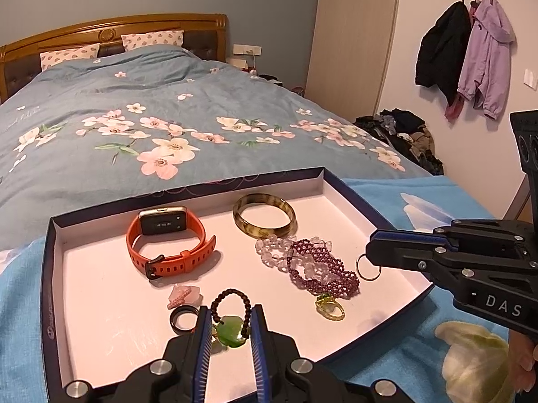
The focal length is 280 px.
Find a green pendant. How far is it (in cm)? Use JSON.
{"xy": [229, 336], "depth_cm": 12.5}
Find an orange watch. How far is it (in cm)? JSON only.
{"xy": [164, 220], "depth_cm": 23.5}
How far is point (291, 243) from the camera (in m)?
0.233
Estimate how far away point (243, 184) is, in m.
0.276
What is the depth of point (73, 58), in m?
1.307
